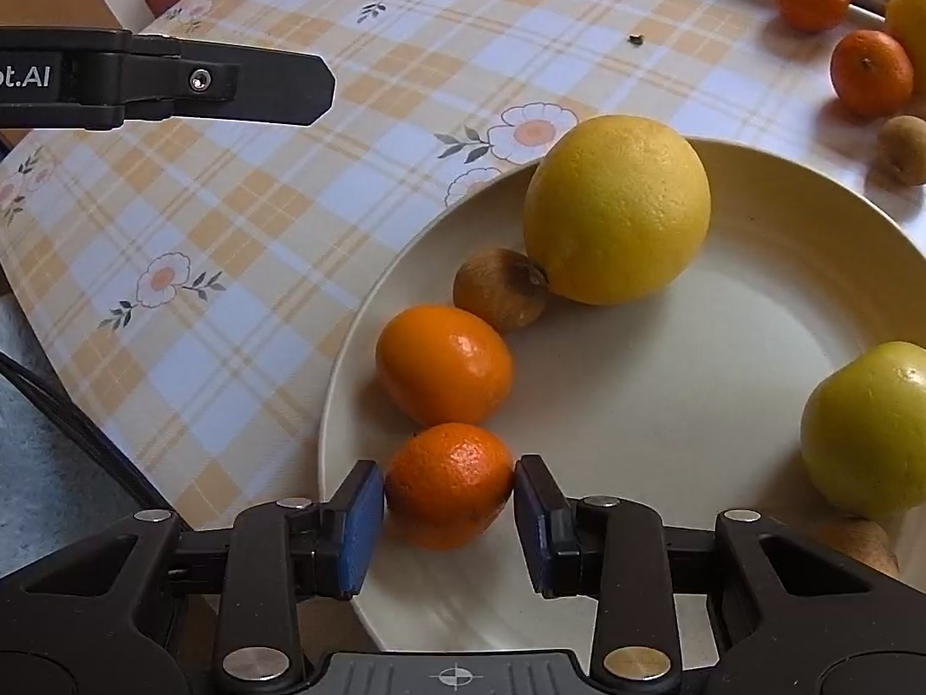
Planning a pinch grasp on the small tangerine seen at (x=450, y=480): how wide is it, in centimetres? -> Around 2.9 centimetres, I'd say.
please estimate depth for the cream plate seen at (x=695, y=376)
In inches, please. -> Somewhere near 7.5 inches.
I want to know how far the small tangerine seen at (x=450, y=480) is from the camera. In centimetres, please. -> Close to 13.4 centimetres.
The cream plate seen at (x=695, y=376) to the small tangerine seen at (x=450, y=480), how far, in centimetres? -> Somewhere around 9.7 centimetres.
